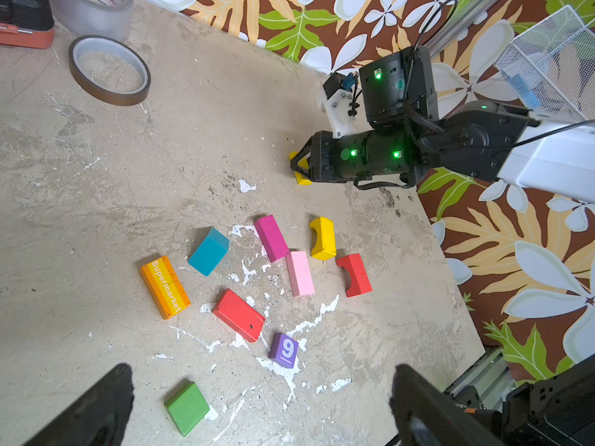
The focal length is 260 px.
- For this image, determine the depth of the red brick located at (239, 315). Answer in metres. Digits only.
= 0.306
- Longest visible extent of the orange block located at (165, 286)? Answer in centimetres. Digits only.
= 5.8
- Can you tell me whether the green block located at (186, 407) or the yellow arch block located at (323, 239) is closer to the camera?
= green block
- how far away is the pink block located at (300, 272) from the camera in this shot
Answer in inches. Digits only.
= 14.9
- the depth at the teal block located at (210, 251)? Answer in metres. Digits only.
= 0.311
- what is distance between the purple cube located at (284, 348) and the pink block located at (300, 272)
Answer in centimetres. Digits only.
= 10.1
